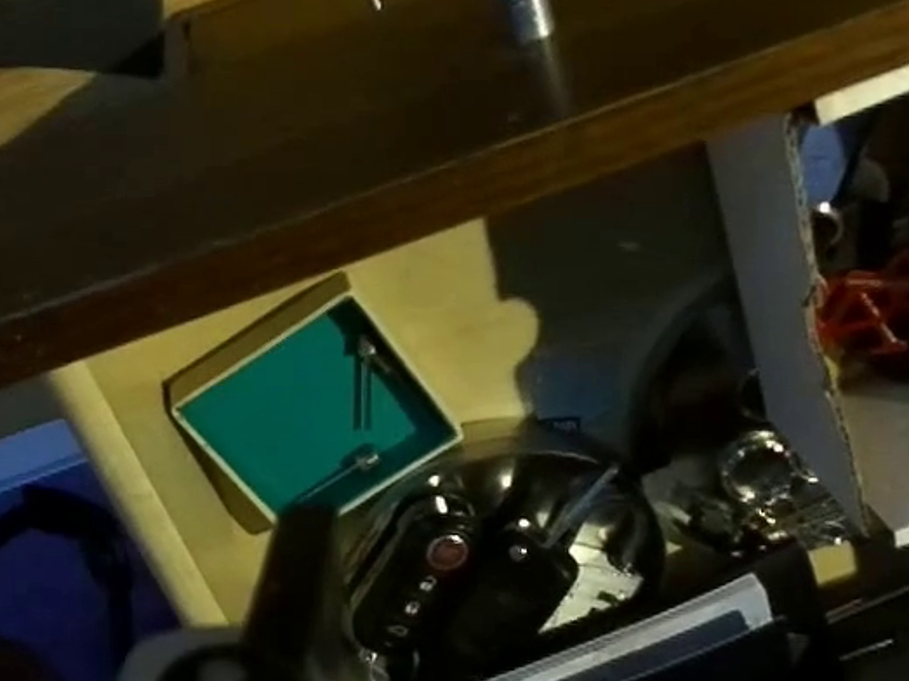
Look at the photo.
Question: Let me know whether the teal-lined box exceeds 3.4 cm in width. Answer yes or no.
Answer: yes

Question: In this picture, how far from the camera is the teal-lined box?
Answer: around 43.3 cm

